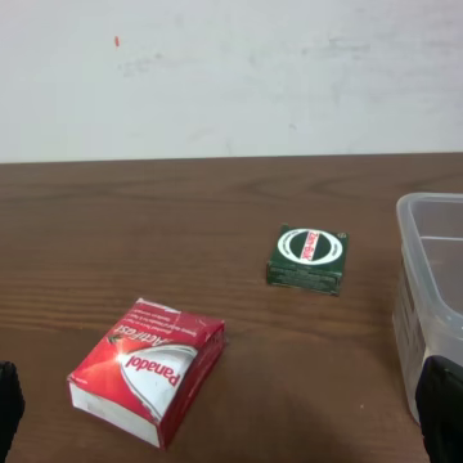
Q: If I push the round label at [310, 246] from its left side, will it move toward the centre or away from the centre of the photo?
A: away from the centre
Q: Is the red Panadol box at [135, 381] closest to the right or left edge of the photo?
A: left
